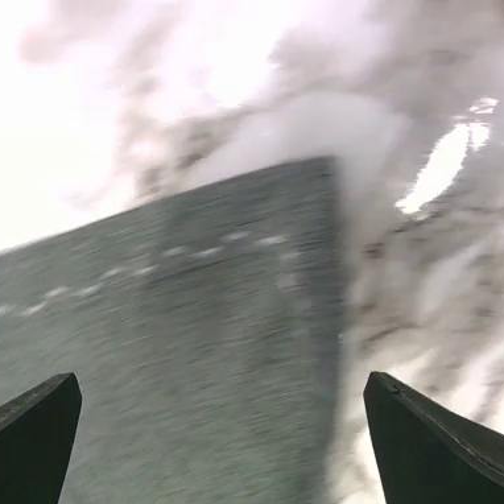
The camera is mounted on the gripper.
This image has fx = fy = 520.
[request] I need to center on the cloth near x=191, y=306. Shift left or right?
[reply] left
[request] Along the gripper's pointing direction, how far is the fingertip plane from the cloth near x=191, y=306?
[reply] roughly 1.5 inches
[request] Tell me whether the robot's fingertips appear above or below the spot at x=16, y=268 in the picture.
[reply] below
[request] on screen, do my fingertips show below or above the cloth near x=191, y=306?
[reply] below
